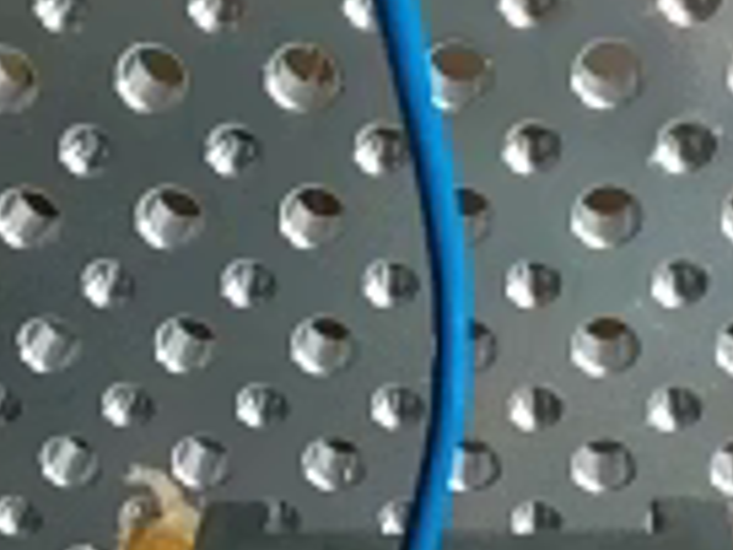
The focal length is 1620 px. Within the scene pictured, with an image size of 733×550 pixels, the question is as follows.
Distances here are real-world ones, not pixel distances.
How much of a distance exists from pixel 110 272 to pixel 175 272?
0.038 ft

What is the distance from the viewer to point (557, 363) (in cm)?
23.0

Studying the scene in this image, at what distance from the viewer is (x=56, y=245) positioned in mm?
230

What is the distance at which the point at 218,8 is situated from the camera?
0.703 feet

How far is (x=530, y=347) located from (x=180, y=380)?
52mm

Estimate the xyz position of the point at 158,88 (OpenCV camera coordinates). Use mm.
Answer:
(-28, -25, 222)

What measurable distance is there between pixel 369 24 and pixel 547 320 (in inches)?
1.92

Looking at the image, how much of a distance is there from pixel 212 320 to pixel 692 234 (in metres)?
0.069

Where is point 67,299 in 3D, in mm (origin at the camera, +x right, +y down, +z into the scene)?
(-43, 4, 234)

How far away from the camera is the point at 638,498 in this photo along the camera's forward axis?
240mm

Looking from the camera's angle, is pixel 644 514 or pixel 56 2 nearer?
pixel 56 2

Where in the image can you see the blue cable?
(439,207)

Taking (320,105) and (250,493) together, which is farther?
(250,493)

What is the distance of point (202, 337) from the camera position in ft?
0.790

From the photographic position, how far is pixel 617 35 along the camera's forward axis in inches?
8.16

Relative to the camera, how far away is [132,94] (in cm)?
22.0

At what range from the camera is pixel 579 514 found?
9.51 inches
